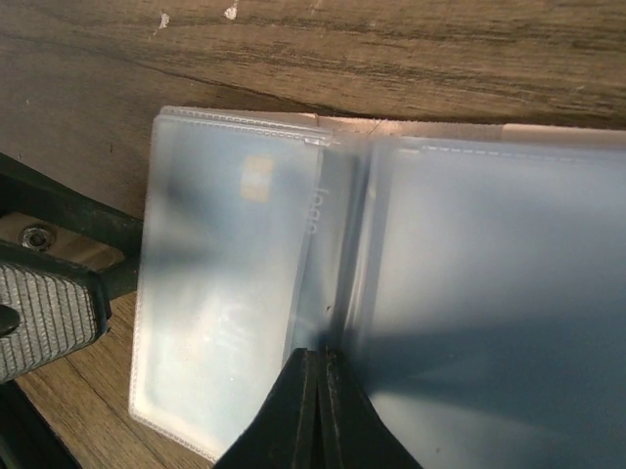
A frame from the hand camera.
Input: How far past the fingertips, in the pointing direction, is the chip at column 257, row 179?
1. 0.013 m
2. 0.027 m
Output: 2
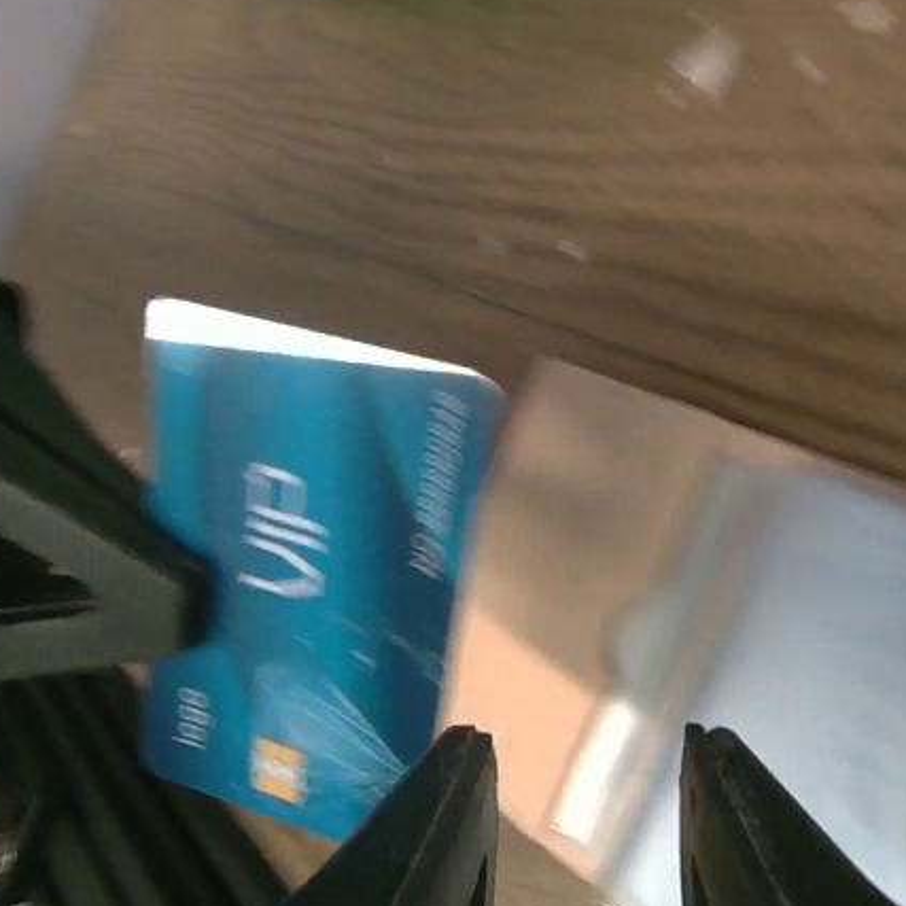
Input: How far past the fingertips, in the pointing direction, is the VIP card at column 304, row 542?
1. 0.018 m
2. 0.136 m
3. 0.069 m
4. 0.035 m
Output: 4
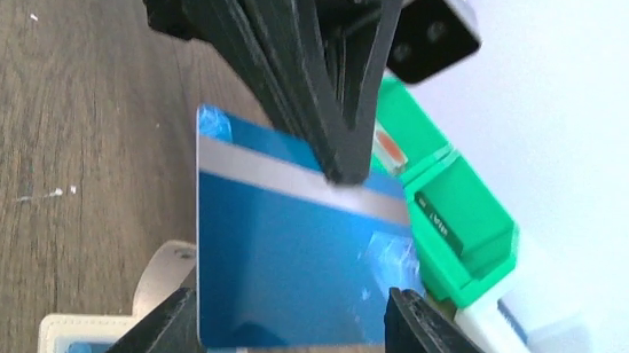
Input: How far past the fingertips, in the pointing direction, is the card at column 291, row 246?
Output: 0.016 m.
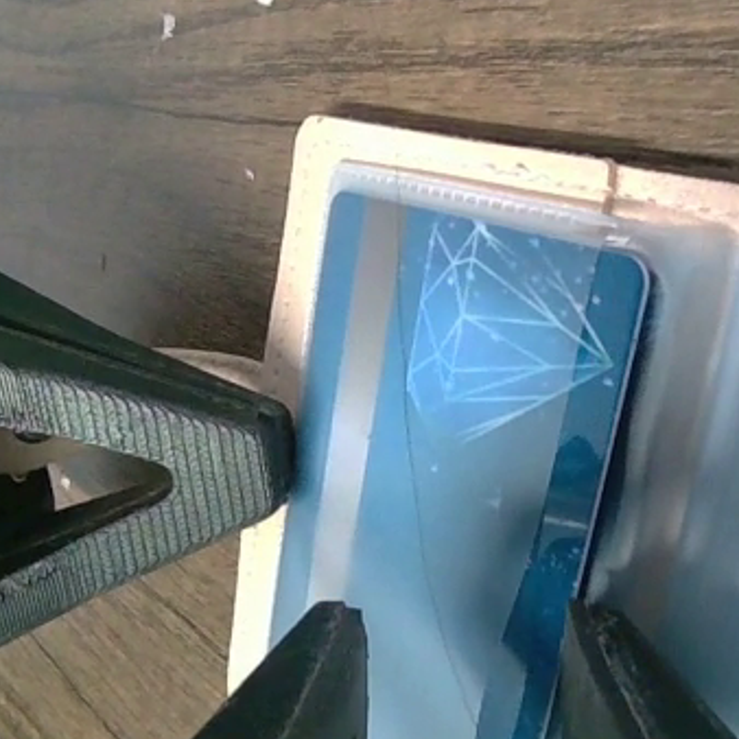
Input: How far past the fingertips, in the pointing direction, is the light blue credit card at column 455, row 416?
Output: 0.023 m.
